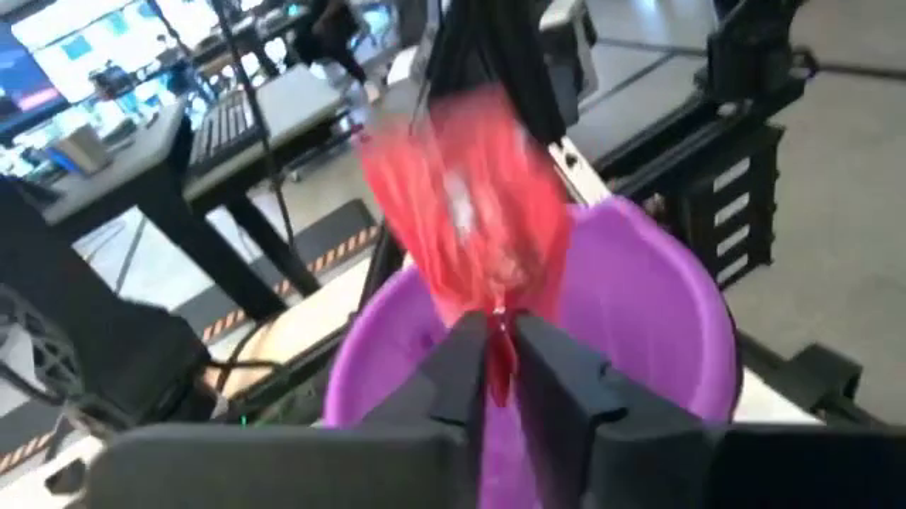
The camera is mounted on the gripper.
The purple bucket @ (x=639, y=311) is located 13.4 centimetres from the end effector's fingertips.
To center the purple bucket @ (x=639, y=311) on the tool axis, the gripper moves 7.7 centimetres to the right and 4.3 centimetres down.
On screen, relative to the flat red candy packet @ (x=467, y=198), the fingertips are lower.
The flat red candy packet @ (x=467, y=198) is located 3.7 centimetres from the end effector's fingertips.
